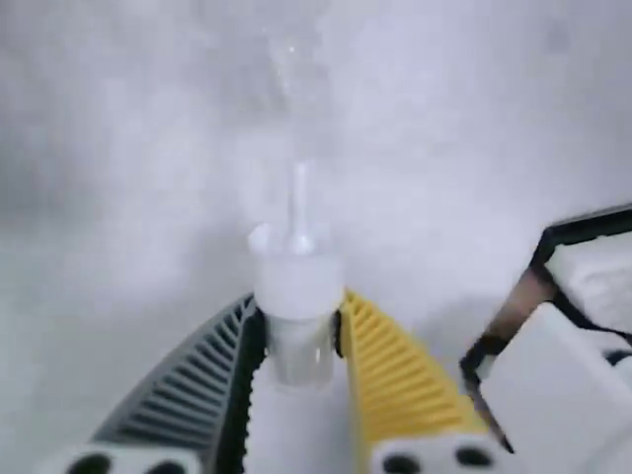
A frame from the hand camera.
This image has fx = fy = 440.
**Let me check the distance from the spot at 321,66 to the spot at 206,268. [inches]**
Approx. 3.0 inches.

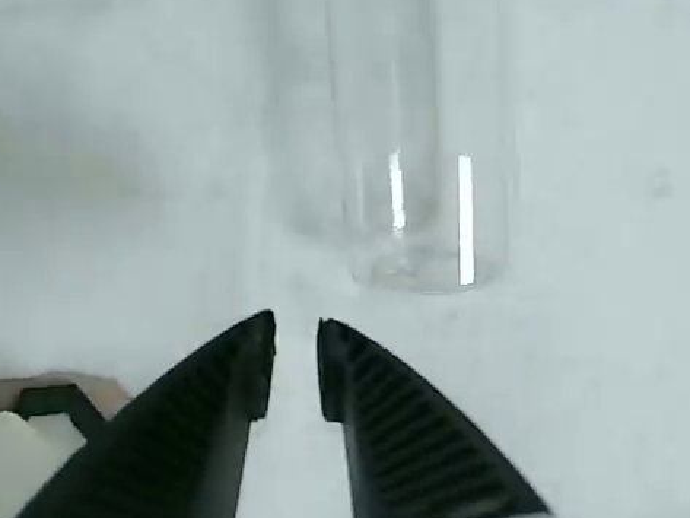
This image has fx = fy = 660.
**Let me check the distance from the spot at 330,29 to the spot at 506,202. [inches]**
Approx. 2.7 inches.

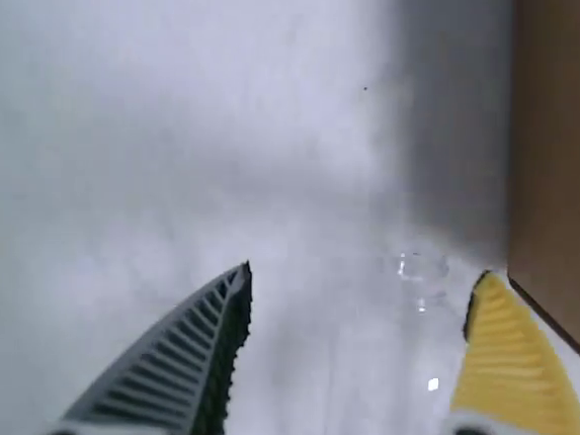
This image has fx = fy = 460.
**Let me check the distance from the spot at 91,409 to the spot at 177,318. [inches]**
Approx. 1.1 inches.

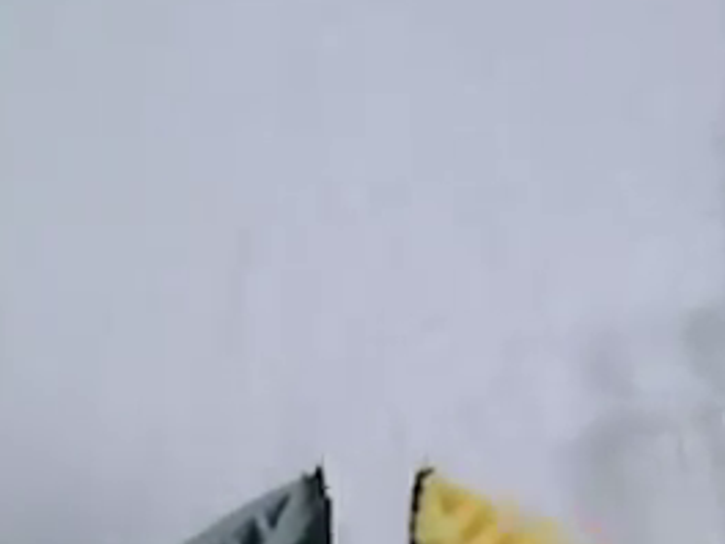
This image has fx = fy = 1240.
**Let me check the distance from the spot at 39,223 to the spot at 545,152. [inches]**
Approx. 5.0 inches.

